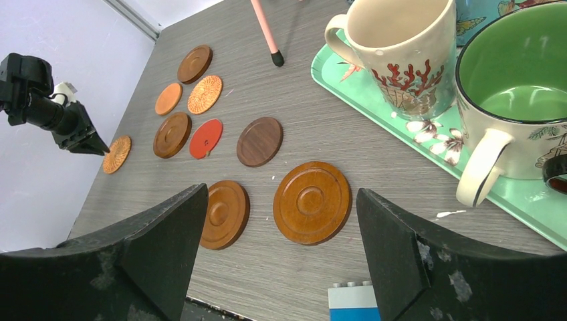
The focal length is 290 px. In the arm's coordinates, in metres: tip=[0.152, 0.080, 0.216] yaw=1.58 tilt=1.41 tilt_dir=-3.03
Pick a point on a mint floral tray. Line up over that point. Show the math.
Mint floral tray: at (532, 203)
Where the gripper would land: (388, 257)
Offset right in the image ≈ 0.133 m
Offset up in the image ≈ 0.034 m
Image right, in the arm's axes = (cos(yaw), sin(yaw)) = (cos(1.58), sin(1.58)) = (-0.009, 1.000)
Image up, in the arm's axes = (-sin(yaw), cos(yaw)) = (-1.000, -0.009)
Move = offset right × image right + offset up × image up = 0.133 × (-0.009, 1.000) + 0.034 × (-1.000, -0.009) = (-0.035, 0.133) m
New position = tip + move = (0.152, 0.080) + (-0.035, 0.133) = (0.117, 0.213) m
Distance to move = √((-0.035)² + 0.133²) = 0.138 m
Already lined up (within 0.02 m)? 0.138 ≥ 0.02, so no
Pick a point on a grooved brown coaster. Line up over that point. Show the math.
Grooved brown coaster: at (261, 140)
Where the gripper would land: (388, 257)
Offset right in the image ≈ -0.170 m
Offset up in the image ≈ 0.199 m
Image right, in the arm's axes = (cos(yaw), sin(yaw)) = (cos(1.58), sin(1.58)) = (-0.009, 1.000)
Image up, in the arm's axes = (-sin(yaw), cos(yaw)) = (-1.000, -0.009)
Move = offset right × image right + offset up × image up = -0.170 × (-0.009, 1.000) + 0.199 × (-1.000, -0.009) = (-0.197, -0.172) m
New position = tip + move = (0.152, 0.080) + (-0.197, -0.172) = (-0.045, -0.092) m
Distance to move = √((-0.197)² + (-0.172)²) = 0.262 m
Already lined up (within 0.02 m)? 0.262 ≥ 0.02, so no
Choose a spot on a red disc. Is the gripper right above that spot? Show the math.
Red disc: at (205, 138)
Where the gripper would land: (388, 257)
Offset right in the image ≈ -0.307 m
Offset up in the image ≈ 0.249 m
Image right, in the arm's axes = (cos(yaw), sin(yaw)) = (cos(1.58), sin(1.58)) = (-0.009, 1.000)
Image up, in the arm's axes = (-sin(yaw), cos(yaw)) = (-1.000, -0.009)
Move = offset right × image right + offset up × image up = -0.307 × (-0.009, 1.000) + 0.249 × (-1.000, -0.009) = (-0.246, -0.309) m
New position = tip + move = (0.152, 0.080) + (-0.246, -0.309) = (-0.094, -0.229) m
Distance to move = √((-0.246)² + (-0.309)²) = 0.395 m
Lined up (within 0.02 m)? 0.395 ≥ 0.02, so no
